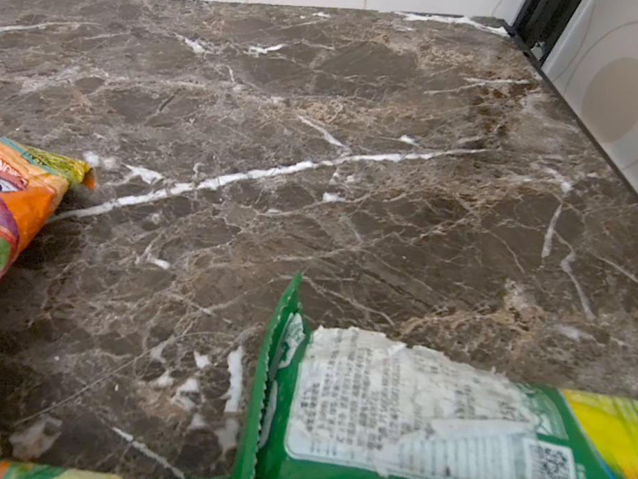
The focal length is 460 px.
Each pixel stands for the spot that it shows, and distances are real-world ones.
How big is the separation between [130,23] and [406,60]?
19.5cm

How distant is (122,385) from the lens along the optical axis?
0.517 ft

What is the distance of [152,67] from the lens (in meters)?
0.288

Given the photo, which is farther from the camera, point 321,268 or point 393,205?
point 393,205

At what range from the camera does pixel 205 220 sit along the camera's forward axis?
218 millimetres

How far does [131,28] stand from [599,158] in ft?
1.011

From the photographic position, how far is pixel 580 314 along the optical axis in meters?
0.231

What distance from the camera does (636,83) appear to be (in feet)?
1.292

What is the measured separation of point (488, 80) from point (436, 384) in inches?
10.48

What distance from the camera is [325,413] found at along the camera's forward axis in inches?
5.17

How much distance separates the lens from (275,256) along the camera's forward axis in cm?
21.4

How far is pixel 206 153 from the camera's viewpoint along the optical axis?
248 mm

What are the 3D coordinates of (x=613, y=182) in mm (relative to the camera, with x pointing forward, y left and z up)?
(303, -164, 29)

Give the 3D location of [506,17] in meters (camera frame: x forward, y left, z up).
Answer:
(0.468, -0.161, 0.184)

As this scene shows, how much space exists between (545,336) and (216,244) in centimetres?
15.0

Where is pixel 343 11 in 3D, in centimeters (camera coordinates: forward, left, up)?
(38.2, -1.5, 16.4)

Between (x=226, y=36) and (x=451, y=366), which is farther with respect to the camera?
(x=226, y=36)

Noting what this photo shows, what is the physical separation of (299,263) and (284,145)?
7.9cm

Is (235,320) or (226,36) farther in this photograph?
(226,36)

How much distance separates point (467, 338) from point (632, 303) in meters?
0.088

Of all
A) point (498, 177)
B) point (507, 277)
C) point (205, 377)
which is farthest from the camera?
point (498, 177)

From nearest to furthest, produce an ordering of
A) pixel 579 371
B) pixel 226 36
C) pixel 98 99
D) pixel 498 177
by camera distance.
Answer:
pixel 579 371 < pixel 98 99 < pixel 498 177 < pixel 226 36

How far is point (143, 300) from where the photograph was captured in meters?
0.183
